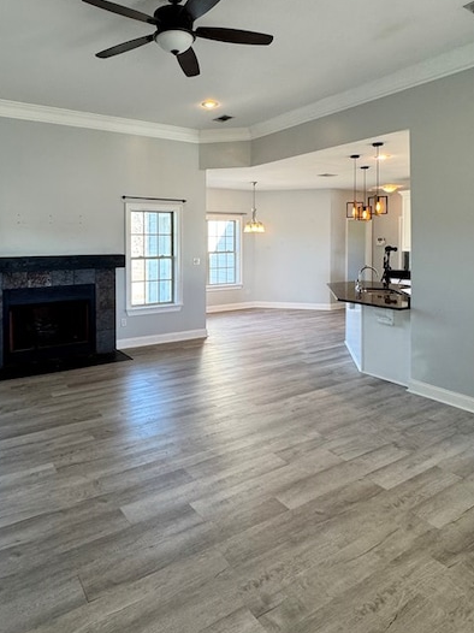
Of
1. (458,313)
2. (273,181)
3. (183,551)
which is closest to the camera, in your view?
(183,551)

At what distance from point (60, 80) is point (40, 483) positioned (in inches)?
148

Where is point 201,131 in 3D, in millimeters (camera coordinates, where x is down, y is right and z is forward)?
(-2893, -564, 6166)

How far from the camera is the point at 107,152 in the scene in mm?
5450

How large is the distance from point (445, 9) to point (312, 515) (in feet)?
11.7

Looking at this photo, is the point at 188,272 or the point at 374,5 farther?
the point at 188,272

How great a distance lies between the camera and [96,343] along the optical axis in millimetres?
5728

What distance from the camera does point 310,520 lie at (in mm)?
2663

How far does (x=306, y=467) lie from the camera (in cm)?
320

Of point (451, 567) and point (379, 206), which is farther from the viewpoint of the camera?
point (379, 206)

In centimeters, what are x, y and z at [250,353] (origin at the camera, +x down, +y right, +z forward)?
(44, 14, 617)

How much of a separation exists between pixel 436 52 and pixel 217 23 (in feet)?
6.89

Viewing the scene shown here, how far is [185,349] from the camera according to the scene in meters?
6.24

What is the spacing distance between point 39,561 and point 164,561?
0.62 metres

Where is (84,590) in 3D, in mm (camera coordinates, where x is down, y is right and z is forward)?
(1205, -710, 2085)

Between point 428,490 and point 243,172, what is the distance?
17.5 ft

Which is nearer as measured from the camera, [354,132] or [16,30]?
[16,30]

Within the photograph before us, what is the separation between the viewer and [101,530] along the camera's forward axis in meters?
2.47

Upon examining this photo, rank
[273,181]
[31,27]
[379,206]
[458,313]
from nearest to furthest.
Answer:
[31,27] < [458,313] < [379,206] < [273,181]

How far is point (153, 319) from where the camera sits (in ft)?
20.9

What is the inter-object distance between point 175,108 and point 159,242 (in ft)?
6.63

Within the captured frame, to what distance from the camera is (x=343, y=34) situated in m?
3.30

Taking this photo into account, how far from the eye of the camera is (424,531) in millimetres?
2643
